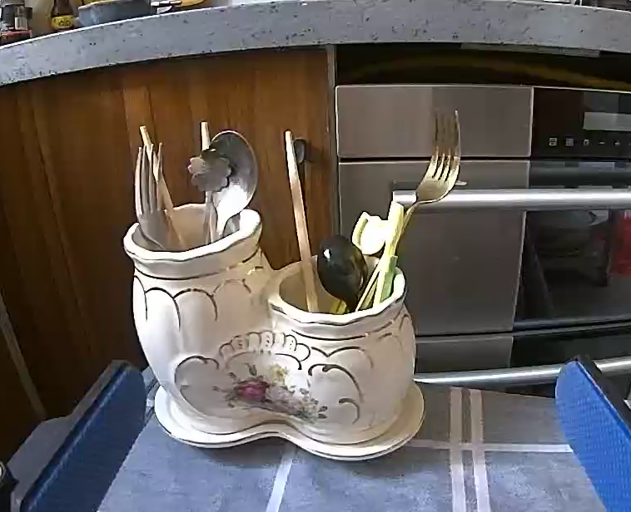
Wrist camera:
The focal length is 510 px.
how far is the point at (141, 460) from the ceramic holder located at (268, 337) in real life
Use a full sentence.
The direct distance between the ceramic holder located at (268, 337) and the point at (141, 460) works out to 0.141 m.
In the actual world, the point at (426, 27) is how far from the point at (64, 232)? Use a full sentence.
The vector from the point at (426, 27) to the point at (64, 232) has a length of 0.463 m.
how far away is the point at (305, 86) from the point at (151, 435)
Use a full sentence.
From the point at (151, 435) to the point at (305, 86) it is 0.342 m.
